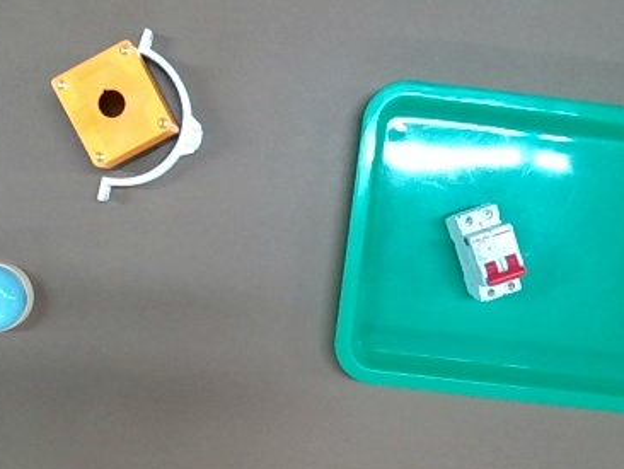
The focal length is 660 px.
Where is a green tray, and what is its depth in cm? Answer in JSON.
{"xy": [618, 196], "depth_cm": 58.5}
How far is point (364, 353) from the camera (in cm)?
60.0
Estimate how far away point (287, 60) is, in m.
0.577
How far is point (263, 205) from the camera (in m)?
0.596
